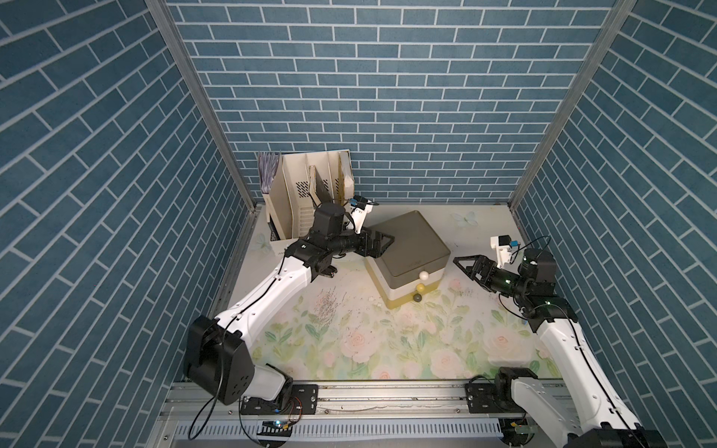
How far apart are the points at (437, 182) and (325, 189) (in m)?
0.477
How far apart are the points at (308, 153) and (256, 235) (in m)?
0.401
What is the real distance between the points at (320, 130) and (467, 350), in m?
0.888
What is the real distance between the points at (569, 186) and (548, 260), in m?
0.501
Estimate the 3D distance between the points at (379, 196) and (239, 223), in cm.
61.9
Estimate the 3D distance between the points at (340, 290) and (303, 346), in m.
0.213
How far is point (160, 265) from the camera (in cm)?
73.6
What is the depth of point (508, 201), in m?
1.276
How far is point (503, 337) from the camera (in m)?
0.869
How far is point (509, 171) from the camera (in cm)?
113.8
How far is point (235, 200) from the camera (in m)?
1.144
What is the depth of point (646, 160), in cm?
66.7
